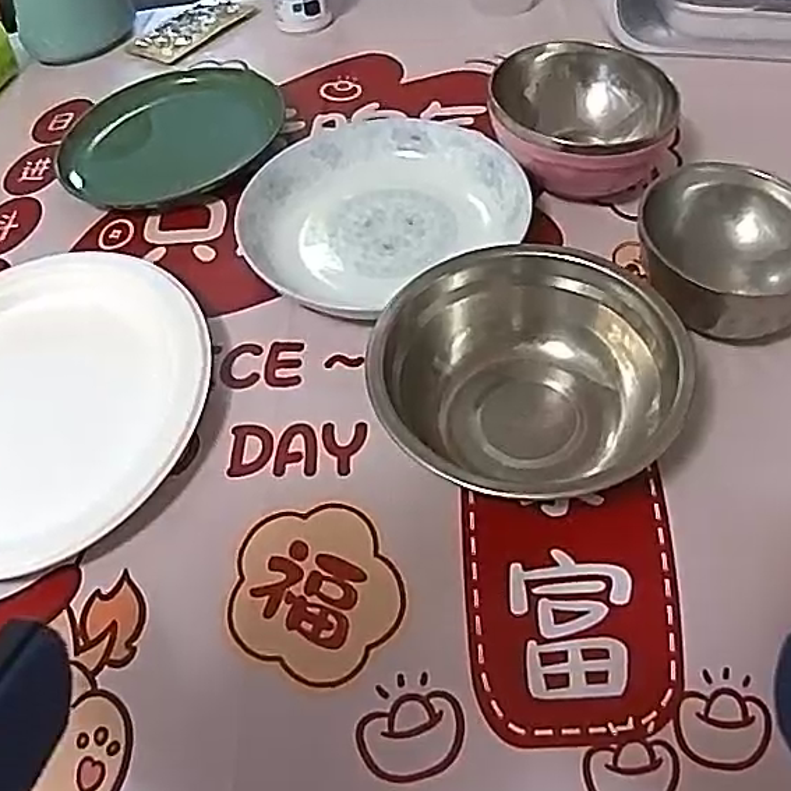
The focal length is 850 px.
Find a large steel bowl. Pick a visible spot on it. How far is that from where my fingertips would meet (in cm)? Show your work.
Where the fingertips would meet: pixel (430, 614), depth ≈ 12.9 cm
Large steel bowl: pixel (533, 371), depth ≈ 44.3 cm
Ahead = object depth - fingertip depth = 44.3 - 12.9 = 31.4 cm
Right of the fingertips ≈ 5.6 cm
Down from the fingertips ≈ -4.0 cm
Total distance = √(ahead² + right² + down²) = √(31.4² + 5.6² + (-4.0)²) = 32.1 cm
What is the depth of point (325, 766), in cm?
32.5
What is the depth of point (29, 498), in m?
0.414
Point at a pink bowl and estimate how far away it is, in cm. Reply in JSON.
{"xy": [588, 175], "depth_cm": 49.1}
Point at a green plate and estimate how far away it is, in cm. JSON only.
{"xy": [170, 134], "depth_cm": 60.8}
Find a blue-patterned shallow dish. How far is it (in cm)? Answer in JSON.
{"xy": [384, 218], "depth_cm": 52.5}
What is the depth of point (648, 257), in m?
0.432
